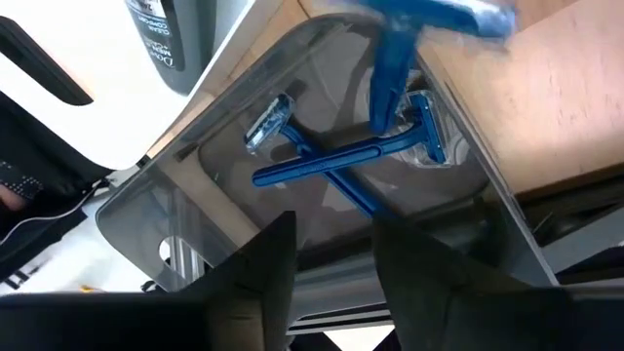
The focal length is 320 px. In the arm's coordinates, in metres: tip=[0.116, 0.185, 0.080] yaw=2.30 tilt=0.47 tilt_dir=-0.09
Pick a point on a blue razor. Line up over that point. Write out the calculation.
Blue razor: pixel (375, 147)
Where the gripper would land: (377, 135)
Gap right in the image: about 0.001 m
Gap up in the image: about -0.005 m
Image right, in the arm's axes = (cos(yaw), sin(yaw)) = (cos(2.30), sin(2.30)) = (-0.666, 0.746)
Image up, in the arm's axes = (-sin(yaw), cos(yaw)) = (-0.746, -0.666)
Move = gap right * image right + gap up * image up = 0.001 * (-0.666, 0.746) + (-0.005) * (-0.746, -0.666) = (0.003, 0.004) m
New position = tip + move = (0.116, 0.185) + (0.003, 0.004) = (0.119, 0.189) m
Length of the move = sqrt(0.003^2 + 0.004^2) = 0.005 m
Lined up before moving (within 0.02 m)? 0.005 < 0.02, so yes
